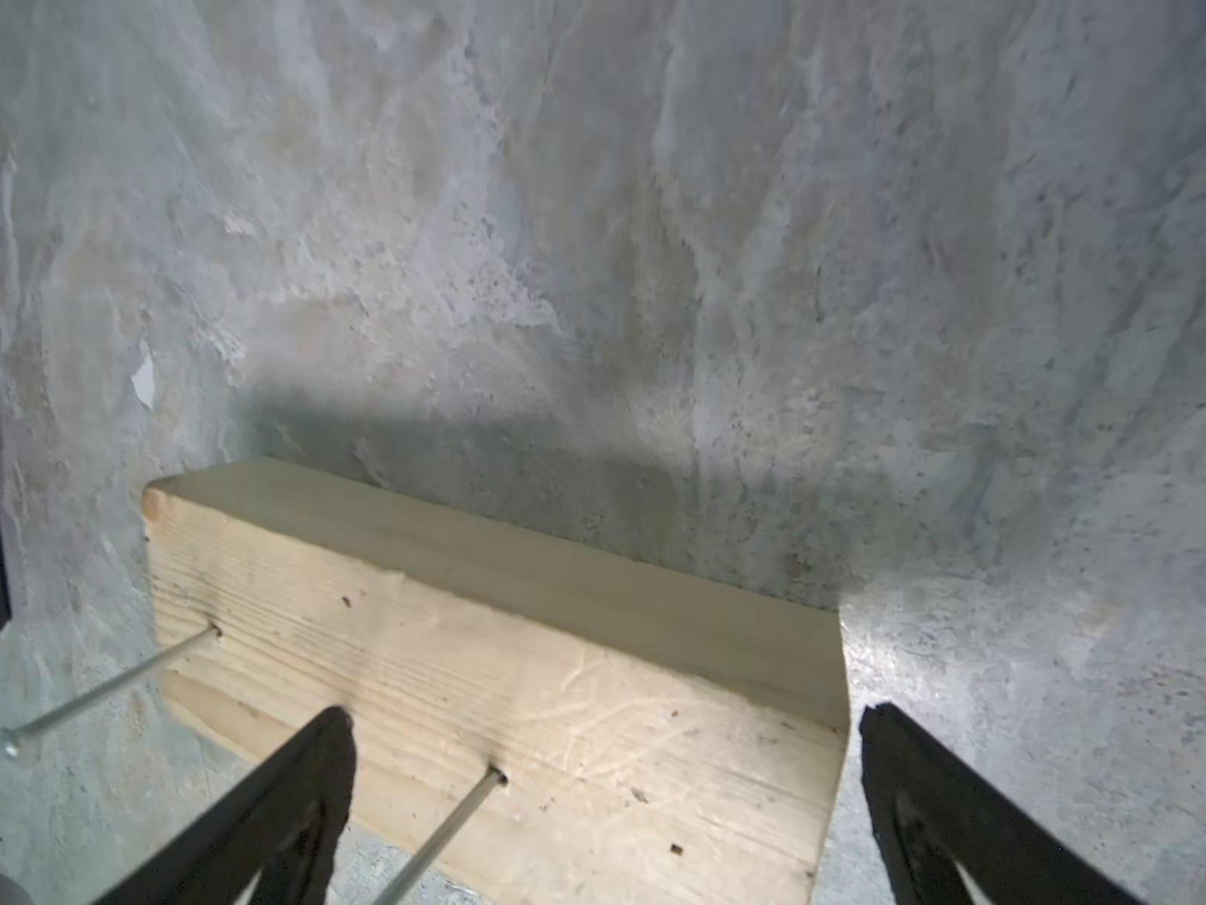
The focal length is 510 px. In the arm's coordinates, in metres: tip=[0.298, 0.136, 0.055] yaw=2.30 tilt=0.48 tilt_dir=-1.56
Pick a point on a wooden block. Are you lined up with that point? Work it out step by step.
Wooden block: pixel (502, 645)
Where the gripper would land: (621, 699)
Offset right in the image ≈ -0.029 m
Offset up in the image ≈ 0.004 m
Image right, in the arm's axes = (cos(yaw), sin(yaw)) = (cos(2.30), sin(2.30)) = (-0.666, 0.746)
Image up, in the arm's axes = (-sin(yaw), cos(yaw)) = (-0.746, -0.666)
Move = offset right · image right + offset up · image up = -0.029 · (-0.666, 0.746) + 0.004 · (-0.746, -0.666) = (0.016, -0.024) m
New position = tip + move = (0.298, 0.136) + (0.016, -0.024) = (0.314, 0.112) m
Distance to move = √(0.016² + (-0.024)²) = 0.029 m
Lined up (within 0.02 m)? 0.029 ≥ 0.02, so no
